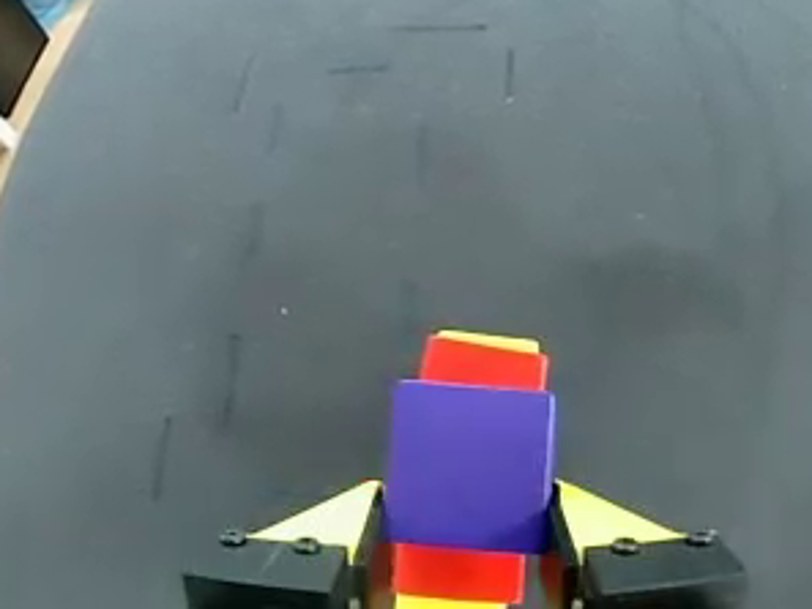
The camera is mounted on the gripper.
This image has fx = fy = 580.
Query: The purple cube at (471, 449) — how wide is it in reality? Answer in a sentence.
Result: From the image, the width of the purple cube at (471, 449) is estimated at 0.029 metres.
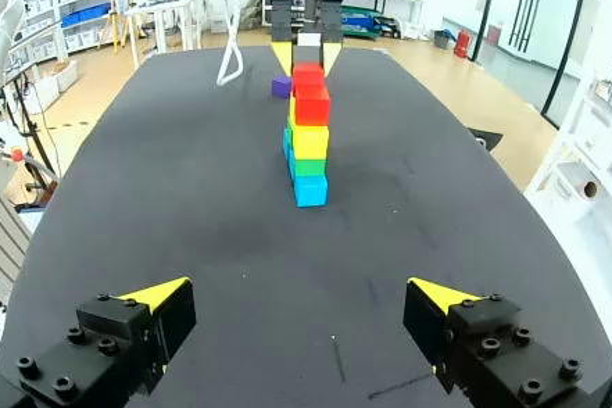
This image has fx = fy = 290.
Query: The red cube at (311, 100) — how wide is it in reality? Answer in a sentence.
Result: From the image, the width of the red cube at (311, 100) is estimated at 0.031 metres.
